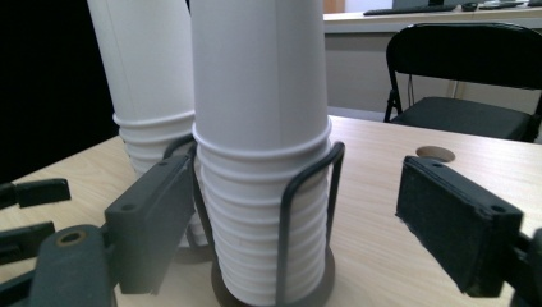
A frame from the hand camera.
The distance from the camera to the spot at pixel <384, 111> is one thousand six hundred eight millimetres.
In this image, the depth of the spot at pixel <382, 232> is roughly two hundred seventy-six millimetres.
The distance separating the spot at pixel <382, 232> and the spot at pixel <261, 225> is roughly one hundred sixty-six millimetres.
